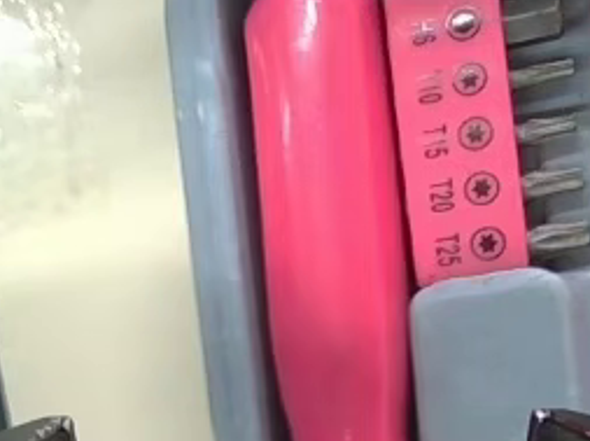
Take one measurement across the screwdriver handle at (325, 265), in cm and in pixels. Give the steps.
Actual span ≈ 2.0 cm
Edge pixels: (267, 270), (404, 259)
Apparent span = √((404 - 267)² + (270 - 259)²) = 137 px
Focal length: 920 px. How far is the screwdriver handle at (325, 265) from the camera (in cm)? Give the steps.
Distance from the camera = focal length × actual span / apparent span = 920 × 2.0 / 137 = 13.4 cm
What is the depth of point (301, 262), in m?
0.134
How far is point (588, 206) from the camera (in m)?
0.128
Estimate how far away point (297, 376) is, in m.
0.136
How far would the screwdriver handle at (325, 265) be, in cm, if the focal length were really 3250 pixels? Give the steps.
Distance from the camera = focal length × actual span / apparent span = 3250 × 2.0 / 137 = 47.4 cm
